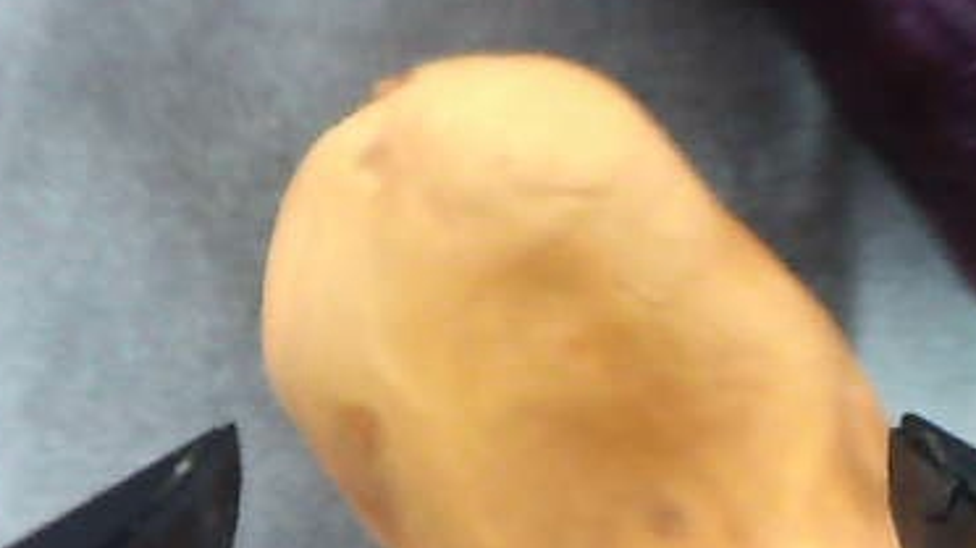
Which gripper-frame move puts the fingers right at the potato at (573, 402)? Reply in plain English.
I'd say 1 millimeter to the right, 7 millimeters up and 0 millimeters forward.

